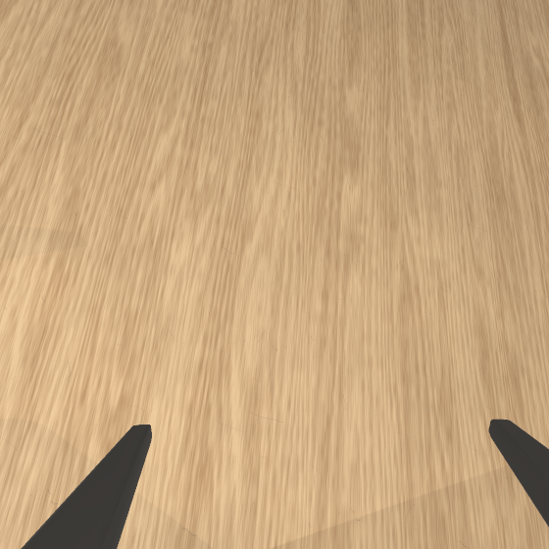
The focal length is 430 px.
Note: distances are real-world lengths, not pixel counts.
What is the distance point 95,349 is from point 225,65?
245mm

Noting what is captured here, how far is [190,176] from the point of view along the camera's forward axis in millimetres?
302

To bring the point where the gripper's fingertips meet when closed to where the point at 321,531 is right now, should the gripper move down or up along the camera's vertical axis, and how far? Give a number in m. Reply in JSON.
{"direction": "down", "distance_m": 0.104}

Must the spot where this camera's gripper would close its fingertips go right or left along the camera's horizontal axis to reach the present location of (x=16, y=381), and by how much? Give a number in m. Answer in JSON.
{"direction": "left", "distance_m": 0.153}

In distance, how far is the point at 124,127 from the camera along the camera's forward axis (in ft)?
0.991

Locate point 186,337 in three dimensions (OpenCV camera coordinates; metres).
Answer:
(-0.054, 0.039, 0.261)

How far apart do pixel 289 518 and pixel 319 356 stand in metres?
0.095

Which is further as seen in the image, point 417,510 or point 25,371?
point 417,510

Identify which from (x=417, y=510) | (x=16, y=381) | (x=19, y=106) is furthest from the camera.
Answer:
(x=19, y=106)

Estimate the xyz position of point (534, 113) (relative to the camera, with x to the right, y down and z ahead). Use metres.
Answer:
(0.261, -0.161, 0.426)

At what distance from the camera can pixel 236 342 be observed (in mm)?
268

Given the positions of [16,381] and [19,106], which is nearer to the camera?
[16,381]

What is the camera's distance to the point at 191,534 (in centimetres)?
22.5

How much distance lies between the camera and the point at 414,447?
0.273m

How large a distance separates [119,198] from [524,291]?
31.5 centimetres

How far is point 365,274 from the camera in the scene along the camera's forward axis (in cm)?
30.9

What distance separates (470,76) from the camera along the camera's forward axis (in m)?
0.421

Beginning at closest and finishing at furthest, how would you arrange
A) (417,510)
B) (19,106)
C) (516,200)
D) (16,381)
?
1. (16,381)
2. (417,510)
3. (19,106)
4. (516,200)

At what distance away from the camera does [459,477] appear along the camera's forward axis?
0.273 metres

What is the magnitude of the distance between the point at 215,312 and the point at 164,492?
105 millimetres

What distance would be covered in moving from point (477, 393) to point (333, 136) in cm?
22.3

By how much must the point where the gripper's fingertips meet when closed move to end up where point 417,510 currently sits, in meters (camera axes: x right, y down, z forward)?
(0.074, 0.101, 0.143)

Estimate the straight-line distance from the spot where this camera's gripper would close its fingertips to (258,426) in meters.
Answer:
0.146

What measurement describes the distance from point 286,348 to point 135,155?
0.169m

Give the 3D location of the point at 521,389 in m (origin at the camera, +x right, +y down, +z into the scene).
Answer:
(0.179, 0.083, 0.308)

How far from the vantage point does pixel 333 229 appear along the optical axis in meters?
0.316

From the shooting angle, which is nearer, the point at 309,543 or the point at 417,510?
the point at 309,543
